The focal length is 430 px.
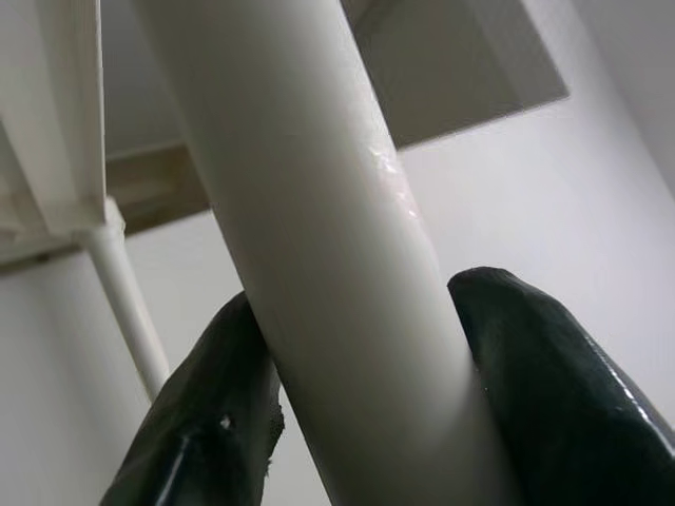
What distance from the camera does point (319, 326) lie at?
0.213 ft

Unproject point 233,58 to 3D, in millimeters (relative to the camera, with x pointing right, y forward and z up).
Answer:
(-15, 62, 28)

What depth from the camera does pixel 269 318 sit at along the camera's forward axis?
70mm

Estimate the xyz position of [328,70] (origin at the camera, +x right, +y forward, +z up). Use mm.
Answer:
(-1, 65, 27)

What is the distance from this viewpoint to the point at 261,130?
0.064m

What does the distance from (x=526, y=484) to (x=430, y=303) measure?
0.030m

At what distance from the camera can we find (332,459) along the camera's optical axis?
70 mm

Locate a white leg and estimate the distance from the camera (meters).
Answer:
[317,233], 0.064 meters

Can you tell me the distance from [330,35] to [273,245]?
0.111 ft

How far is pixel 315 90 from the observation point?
0.064 metres

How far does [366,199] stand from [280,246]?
0.049 ft

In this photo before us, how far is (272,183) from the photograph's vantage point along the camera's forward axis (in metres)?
0.064

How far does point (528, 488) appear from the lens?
2.49 inches

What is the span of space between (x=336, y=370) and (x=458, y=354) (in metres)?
0.020

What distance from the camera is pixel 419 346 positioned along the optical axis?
6.5 centimetres
